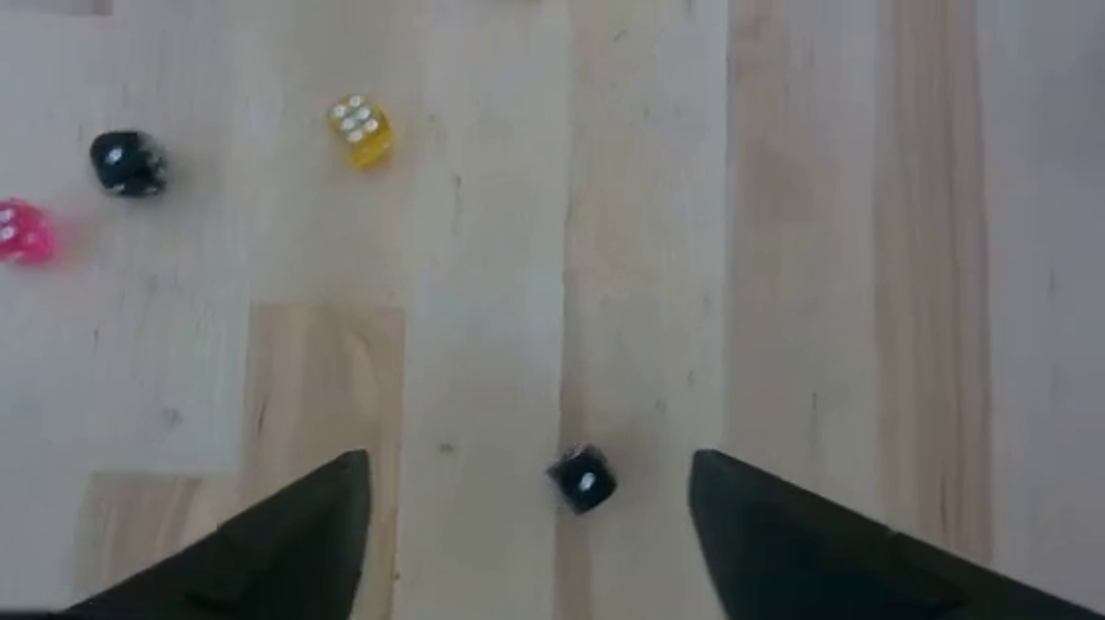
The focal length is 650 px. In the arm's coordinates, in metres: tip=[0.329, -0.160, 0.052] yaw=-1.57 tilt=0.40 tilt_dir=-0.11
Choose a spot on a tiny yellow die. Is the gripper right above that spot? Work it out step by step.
Tiny yellow die: at (358, 120)
Where the gripper would land: (503, 442)
Gap right in the picture ≈ -0.039 m
Gap up in the picture ≈ 0.087 m
Picture right, in the arm's axes = (cos(yaw), sin(yaw)) = (cos(-1.57), sin(-1.57)) = (0.001, -1.000)
Picture up, in the arm's axes = (-sin(yaw), cos(yaw)) = (1.000, 0.001)
Move = gap right × picture right + gap up × picture up = -0.039 × (0.001, -1.000) + 0.087 × (1.000, 0.001) = (0.087, 0.039) m
Target = tip + move = (0.329, -0.160) + (0.087, 0.039) = (0.416, -0.121) m
Length of the move = √(0.087² + 0.039²) = 0.095 m
Lined up (within 0.02 m)? 0.095 ≥ 0.02, so no
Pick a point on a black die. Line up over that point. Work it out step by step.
Black die: at (583, 477)
Where the gripper would land: (503, 442)
Gap right in the picture ≈ 0.020 m
Gap up in the picture ≈ -0.008 m
Picture right, in the arm's axes = (cos(yaw), sin(yaw)) = (cos(-1.57), sin(-1.57)) = (0.001, -1.000)
Picture up, in the arm's axes = (-sin(yaw), cos(yaw)) = (1.000, 0.001)
Move = gap right × picture right + gap up × picture up = 0.020 × (0.001, -1.000) + (-0.008) × (1.000, 0.001) = (-0.008, -0.020) m
Target = tip + move = (0.329, -0.160) + (-0.008, -0.020) = (0.321, -0.180) m
Length of the move = √((-0.008)² + (-0.020)²) = 0.022 m
Lined up already (within 0.02 m)? 0.022 ≥ 0.02, so no
